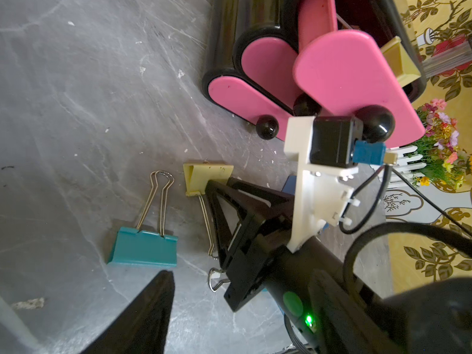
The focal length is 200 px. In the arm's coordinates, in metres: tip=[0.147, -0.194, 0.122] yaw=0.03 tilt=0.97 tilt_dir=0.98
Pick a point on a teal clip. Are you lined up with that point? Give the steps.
Teal clip: at (143, 247)
Spot straight below the gripper: (159, 258)
Offset right in the picture ≈ -0.013 m
Offset up in the picture ≈ 0.008 m
Picture right, in the arm's axes = (cos(yaw), sin(yaw)) = (cos(0.03), sin(0.03)) = (1.000, 0.030)
Picture up, in the arm's axes = (-sin(yaw), cos(yaw)) = (-0.030, 1.000)
Move = offset right × picture right + offset up × picture up = -0.013 × (1.000, 0.030) + 0.008 × (-0.030, 1.000) = (-0.013, 0.008) m
Target = tip + move = (0.147, -0.194) + (-0.013, 0.008) = (0.134, -0.186) m
Length of the move = √((-0.013)² + 0.008²) = 0.015 m
Lined up (within 0.02 m)? 0.015 < 0.02, so yes
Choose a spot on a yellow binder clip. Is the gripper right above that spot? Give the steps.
Yellow binder clip: at (399, 61)
Spot straight below the gripper: (159, 258)
Offset right in the picture ≈ 0.097 m
Offset up in the picture ≈ 0.129 m
Picture right, in the arm's axes = (cos(yaw), sin(yaw)) = (cos(0.03), sin(0.03)) = (1.000, 0.030)
Picture up, in the arm's axes = (-sin(yaw), cos(yaw)) = (-0.030, 1.000)
Move = offset right × picture right + offset up × picture up = 0.097 × (1.000, 0.030) + 0.129 × (-0.030, 1.000) = (0.093, 0.132) m
Target = tip + move = (0.147, -0.194) + (0.093, 0.132) = (0.240, -0.062) m
Length of the move = √(0.093² + 0.132²) = 0.161 m
Lined up (within 0.02 m)? 0.161 ≥ 0.02, so no
